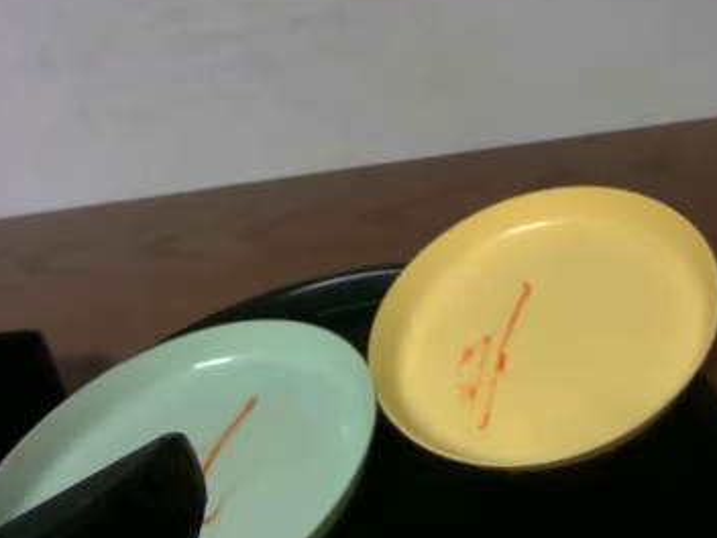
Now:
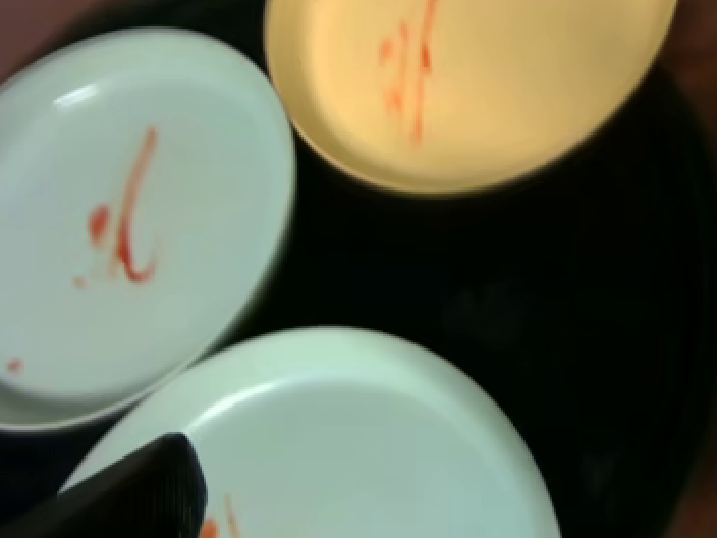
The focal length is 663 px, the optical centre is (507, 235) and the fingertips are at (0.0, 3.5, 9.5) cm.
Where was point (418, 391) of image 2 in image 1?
out of view
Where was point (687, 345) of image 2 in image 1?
out of view
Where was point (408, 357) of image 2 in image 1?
out of view
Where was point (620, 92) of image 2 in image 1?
[666, 390]
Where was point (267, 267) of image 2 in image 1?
[326, 520]
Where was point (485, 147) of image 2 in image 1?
[542, 433]
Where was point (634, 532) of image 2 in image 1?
out of view
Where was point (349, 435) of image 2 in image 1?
out of view
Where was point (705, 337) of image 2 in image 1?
out of view
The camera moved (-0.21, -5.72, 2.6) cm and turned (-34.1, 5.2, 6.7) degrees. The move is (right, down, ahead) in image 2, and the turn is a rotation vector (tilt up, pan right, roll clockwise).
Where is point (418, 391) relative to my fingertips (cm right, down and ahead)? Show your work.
In image 1: out of view, so can't triangulate
Depth ≈ 23.3 cm
Right of the camera = (x − centre x) × depth / focal length = (418 − 507) × 23.3 / 663 = -3.1 cm
Down from the camera = (y − centre y) × depth / focal length = (391 − 235) × 23.3 / 663 = 5.5 cm
From the fingertips = (right, down, depth) − fingertips = (-3.1, 5.5, 23.3) − (0.0, 3.5, 9.5) = (-3.1, 2.0, 13.8) cm
If I closed now, would that point be between the fingertips? no
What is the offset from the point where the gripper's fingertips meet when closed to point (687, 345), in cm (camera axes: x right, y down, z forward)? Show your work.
In image 1: out of view, so can't triangulate
Depth ≈ 23.2 cm
Right of the camera = (x − centre x) × depth / focal length = (687 − 507) × 23.2 / 663 = 6.3 cm
Down from the camera = (y − centre y) × depth / focal length = (345 − 235) × 23.2 / 663 = 3.8 cm
From the fingertips = (right, down, depth) − fingertips = (6.3, 3.8, 23.2) − (0.0, 3.5, 9.5) = (6.3, 0.3, 13.7) cm
If I closed now, would that point be between the fingertips? no
